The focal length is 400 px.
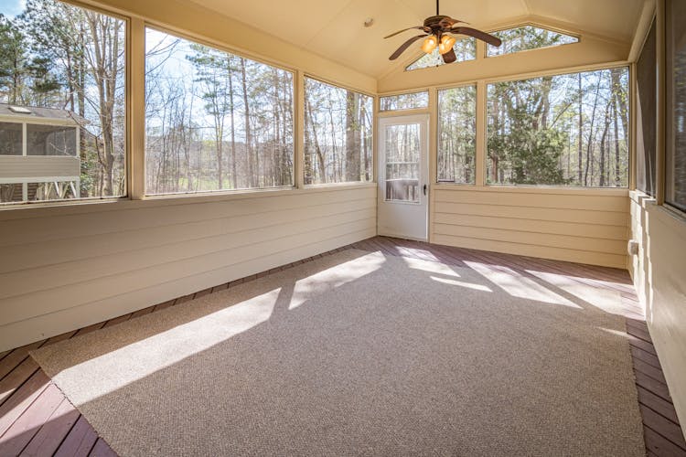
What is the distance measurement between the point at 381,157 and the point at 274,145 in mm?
2481

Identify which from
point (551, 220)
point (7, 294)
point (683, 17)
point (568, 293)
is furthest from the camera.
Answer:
point (551, 220)

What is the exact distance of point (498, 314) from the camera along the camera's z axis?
132 inches

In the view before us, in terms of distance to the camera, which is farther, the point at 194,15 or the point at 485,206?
the point at 485,206

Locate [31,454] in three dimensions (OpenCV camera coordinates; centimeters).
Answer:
(-136, 99, 174)

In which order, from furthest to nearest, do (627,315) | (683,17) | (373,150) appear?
(373,150) → (627,315) → (683,17)

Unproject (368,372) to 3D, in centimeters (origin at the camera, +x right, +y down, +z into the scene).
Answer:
(15, 87, 242)

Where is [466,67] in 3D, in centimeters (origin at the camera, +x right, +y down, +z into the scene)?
(179, -234, 580)

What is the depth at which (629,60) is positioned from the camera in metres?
4.63

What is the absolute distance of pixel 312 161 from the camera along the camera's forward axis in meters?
5.50

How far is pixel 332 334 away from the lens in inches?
117

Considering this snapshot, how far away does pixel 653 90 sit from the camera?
3.31 m

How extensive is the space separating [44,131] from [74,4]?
1.00 meters

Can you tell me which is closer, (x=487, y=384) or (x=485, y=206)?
(x=487, y=384)

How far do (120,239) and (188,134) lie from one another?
3.96 feet

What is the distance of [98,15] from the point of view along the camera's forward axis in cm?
314

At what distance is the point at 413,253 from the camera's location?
5.71 meters

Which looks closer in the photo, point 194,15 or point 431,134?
point 194,15

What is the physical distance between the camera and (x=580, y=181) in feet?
16.7

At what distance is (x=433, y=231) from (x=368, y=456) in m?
4.93

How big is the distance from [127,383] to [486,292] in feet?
10.3

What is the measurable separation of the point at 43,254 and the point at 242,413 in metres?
1.99

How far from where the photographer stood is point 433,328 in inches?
121
